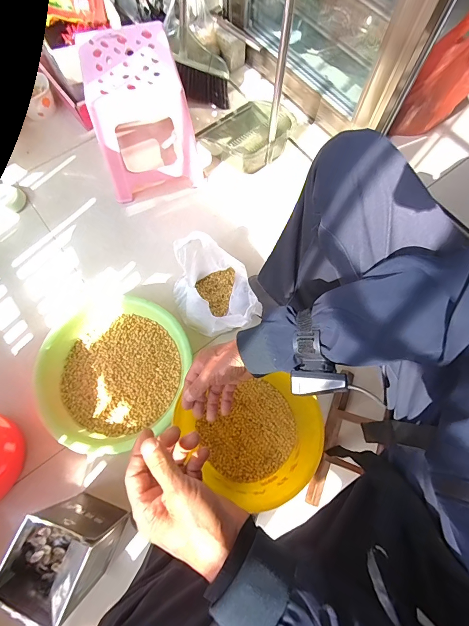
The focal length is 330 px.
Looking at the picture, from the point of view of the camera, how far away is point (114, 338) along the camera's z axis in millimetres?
772

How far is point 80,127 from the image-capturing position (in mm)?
1052

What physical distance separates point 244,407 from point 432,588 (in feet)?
1.537

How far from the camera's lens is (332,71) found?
45.76 inches

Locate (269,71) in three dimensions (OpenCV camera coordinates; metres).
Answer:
(0.116, -0.805, 1.088)

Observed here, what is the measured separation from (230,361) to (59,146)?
0.988 meters

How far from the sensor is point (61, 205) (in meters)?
0.957

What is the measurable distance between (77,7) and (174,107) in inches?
20.79

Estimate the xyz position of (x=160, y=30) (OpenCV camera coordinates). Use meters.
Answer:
(-0.179, -0.685, 0.791)

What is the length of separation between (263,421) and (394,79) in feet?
3.221

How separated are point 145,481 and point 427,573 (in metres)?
0.293

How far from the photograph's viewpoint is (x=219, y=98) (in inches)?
41.83

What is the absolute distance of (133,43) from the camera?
0.795m

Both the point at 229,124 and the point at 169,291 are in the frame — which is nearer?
the point at 169,291

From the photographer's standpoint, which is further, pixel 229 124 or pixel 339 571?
pixel 229 124

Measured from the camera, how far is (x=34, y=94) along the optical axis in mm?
1040

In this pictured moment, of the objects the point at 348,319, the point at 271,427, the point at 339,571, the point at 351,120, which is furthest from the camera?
the point at 351,120

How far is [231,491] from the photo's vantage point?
0.612 metres

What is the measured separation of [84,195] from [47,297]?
1.069ft

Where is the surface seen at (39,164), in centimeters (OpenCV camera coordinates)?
(-59.8, -45.6, 99.9)

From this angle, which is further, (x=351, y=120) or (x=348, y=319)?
(x=351, y=120)

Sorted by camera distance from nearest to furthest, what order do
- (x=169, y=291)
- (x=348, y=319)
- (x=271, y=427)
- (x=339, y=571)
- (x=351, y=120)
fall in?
(x=339, y=571) < (x=348, y=319) < (x=271, y=427) < (x=169, y=291) < (x=351, y=120)

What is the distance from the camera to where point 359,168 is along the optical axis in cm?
40.0
